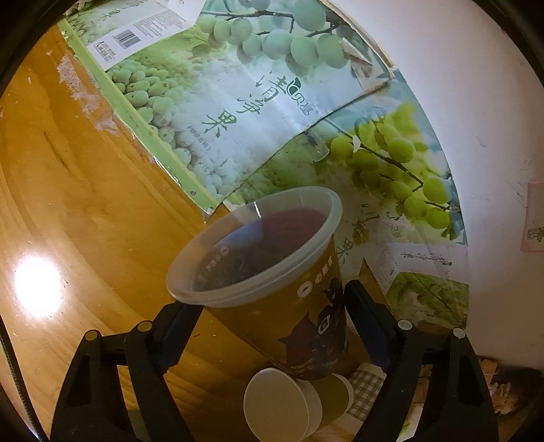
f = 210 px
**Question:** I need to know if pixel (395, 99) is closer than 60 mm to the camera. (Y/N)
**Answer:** N

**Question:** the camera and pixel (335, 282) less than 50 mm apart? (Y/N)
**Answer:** N

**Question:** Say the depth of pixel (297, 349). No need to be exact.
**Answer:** 87 mm

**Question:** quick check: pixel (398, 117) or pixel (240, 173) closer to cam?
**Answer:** pixel (398, 117)

